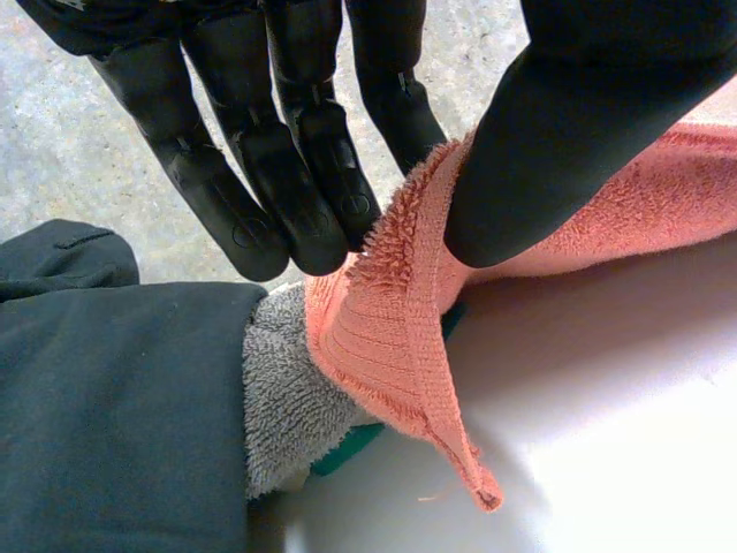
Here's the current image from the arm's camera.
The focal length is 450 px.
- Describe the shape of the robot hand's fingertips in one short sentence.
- The fingertips are rounded.
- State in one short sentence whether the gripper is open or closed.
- The gripper is partly open, with a gap between its thumb and most of its fingers.
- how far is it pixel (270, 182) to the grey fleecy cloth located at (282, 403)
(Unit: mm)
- Somewhere around 88 mm.
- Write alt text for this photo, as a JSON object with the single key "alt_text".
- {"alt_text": "A black robot hand at the edge of a coral-pink towel, with grey and dark fabric beside it and a white surface below."}
